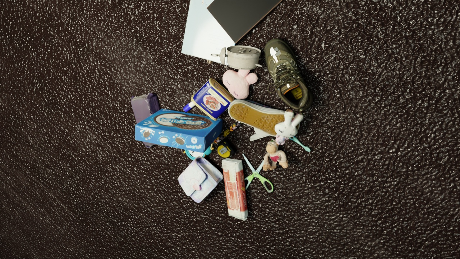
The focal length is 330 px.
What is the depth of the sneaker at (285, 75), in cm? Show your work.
Edge pixels: (270, 39), (303, 111)
Physical span parallel to the image plane ≈ 23.1 cm
Span in pixels = √((303 - 270)² + (111 - 39)²) = 79 px
Depth = focal length · physical span / span in pixels = 330 · 23.1 / 79 = 96.5 cm
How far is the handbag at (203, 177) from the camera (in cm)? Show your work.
Edge pixels: (212, 164), (185, 194)
Physical span parallel to the image plane ≈ 14.7 cm
Span in pixels = √((212 - 185)² + (194 - 164)²) = 40 px
Depth = focal length · physical span / span in pixels = 330 · 14.7 / 40 = 121.3 cm
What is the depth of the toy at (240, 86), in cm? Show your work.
Edge pixels: (222, 79), (257, 79)
Physical span parallel to the image plane ≈ 11.5 cm
Span in pixels = 257 - 222 = 35 px
Depth = focal length · physical span / span in pixels = 330 · 11.5 / 35 = 108.4 cm
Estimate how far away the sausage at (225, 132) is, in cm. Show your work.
Edge pixels: (212, 143), (240, 122)
Physical span parallel to the image plane ≈ 12.1 cm
Span in pixels = √((240 - 212)² + (143 - 122)²) = 35 px
Depth = focal length · physical span / span in pixels = 330 · 12.1 / 35 = 114.1 cm
